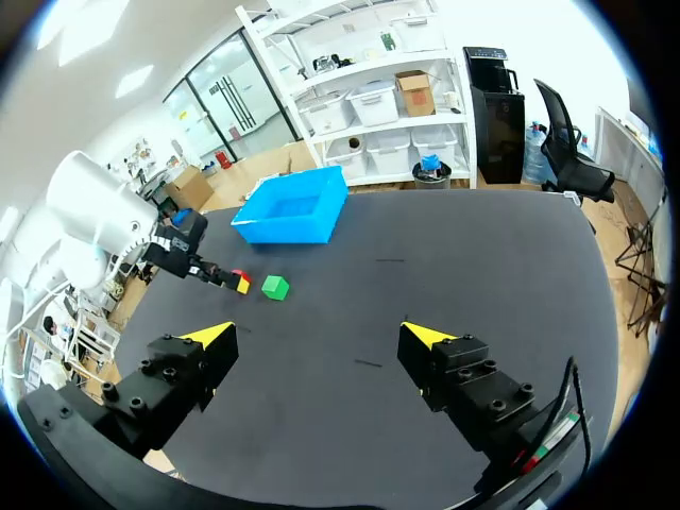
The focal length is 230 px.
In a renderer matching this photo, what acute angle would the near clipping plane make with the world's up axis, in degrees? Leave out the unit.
46
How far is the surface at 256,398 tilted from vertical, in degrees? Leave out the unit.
90
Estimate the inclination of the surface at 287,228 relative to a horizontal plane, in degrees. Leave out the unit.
87
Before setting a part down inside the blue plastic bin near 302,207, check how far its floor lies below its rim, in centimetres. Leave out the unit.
7.1
